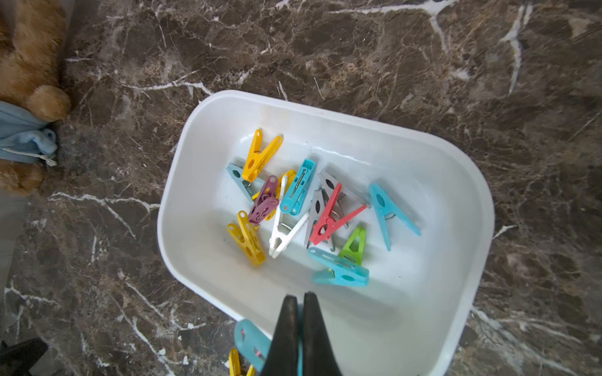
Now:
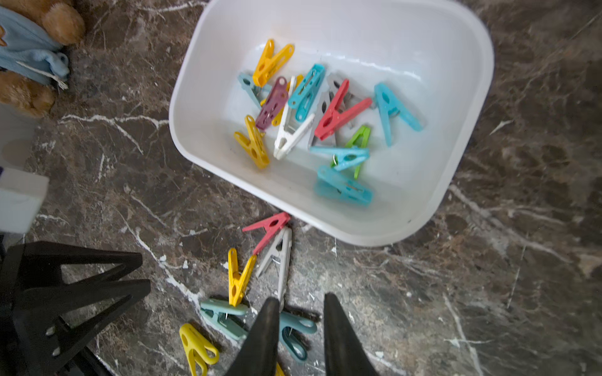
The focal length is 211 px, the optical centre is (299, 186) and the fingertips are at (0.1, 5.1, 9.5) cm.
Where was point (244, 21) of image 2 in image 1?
[230, 119]
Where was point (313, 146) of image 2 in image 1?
[309, 247]
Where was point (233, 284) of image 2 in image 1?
out of view
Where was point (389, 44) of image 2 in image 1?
[381, 152]
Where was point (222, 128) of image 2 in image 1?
[214, 219]
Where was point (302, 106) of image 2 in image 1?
[295, 209]
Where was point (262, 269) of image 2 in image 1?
out of view
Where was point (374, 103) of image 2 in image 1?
[369, 204]
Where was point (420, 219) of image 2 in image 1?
out of view
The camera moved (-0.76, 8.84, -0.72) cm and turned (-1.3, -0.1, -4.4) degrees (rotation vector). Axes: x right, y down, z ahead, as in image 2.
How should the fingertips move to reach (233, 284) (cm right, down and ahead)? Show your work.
Same point in image 1: out of view, so can't triangulate
Estimated depth: about 23.2 cm
Right of the camera: about -7.3 cm
Down from the camera: about 10.0 cm
From the fingertips = (right, down, depth) - fingertips = (-7.3, 10.0, 23.2) - (0.1, 5.1, 9.5) = (-7.4, 4.9, 13.7) cm
Between the fingers? no
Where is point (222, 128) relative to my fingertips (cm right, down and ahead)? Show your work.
Same point in image 1: (214, 219)
Lens distortion: small, but non-square pixels can throw off triangulation
Estimated depth: about 25.7 cm
Right of the camera: about -9.5 cm
Down from the camera: about -6.6 cm
From the fingertips = (right, down, depth) - fingertips = (-9.5, -6.6, 25.7) - (0.1, 5.1, 9.5) = (-9.6, -11.7, 16.2) cm
Between the fingers? no
